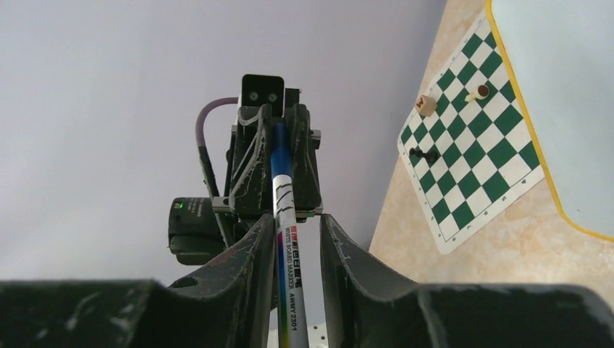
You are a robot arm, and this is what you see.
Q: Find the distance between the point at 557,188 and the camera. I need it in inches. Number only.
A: 13.1
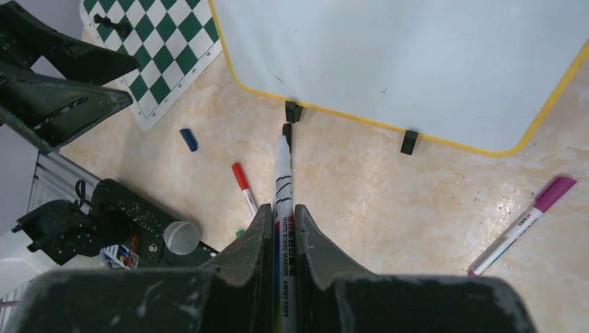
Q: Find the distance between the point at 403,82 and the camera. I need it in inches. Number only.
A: 11.6
